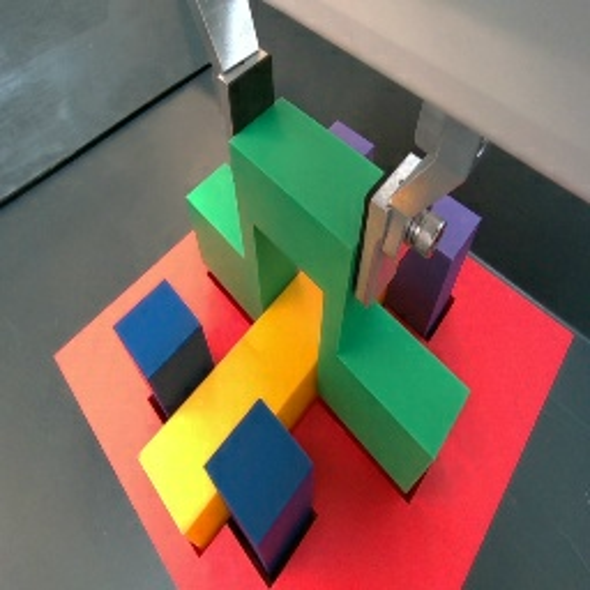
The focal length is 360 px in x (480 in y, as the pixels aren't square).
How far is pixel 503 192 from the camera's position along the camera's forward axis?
0.281 meters

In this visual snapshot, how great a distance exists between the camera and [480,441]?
191 mm

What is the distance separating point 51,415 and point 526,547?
0.327 metres

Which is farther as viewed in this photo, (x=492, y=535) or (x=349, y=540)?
(x=492, y=535)

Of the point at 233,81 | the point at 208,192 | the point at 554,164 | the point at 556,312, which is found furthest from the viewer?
the point at 556,312

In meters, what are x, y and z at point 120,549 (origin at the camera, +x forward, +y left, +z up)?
(0.223, 0.105, -0.120)

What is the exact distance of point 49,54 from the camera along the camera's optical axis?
0.383 metres

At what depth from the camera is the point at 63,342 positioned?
0.292m

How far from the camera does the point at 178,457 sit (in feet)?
0.542

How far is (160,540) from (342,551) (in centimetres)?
8.9

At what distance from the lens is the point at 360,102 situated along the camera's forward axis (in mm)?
350

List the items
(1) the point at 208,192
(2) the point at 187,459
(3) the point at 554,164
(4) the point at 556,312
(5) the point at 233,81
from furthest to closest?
(4) the point at 556,312 → (1) the point at 208,192 → (2) the point at 187,459 → (5) the point at 233,81 → (3) the point at 554,164

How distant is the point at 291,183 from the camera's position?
0.441 feet

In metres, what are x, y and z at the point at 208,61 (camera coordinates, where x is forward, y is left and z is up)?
(0.466, 0.104, 0.229)

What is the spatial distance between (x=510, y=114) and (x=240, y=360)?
14.8cm

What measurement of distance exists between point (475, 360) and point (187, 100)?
15.26 inches

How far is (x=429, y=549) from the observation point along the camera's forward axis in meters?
0.169

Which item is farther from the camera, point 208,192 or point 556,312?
point 556,312

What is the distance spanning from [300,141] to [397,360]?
0.277 feet

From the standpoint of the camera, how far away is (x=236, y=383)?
0.181 meters

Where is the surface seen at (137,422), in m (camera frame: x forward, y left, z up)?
(0.203, 0.086, -0.055)

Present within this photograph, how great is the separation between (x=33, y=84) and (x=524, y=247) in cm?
48.8

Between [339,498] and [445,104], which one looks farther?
[339,498]
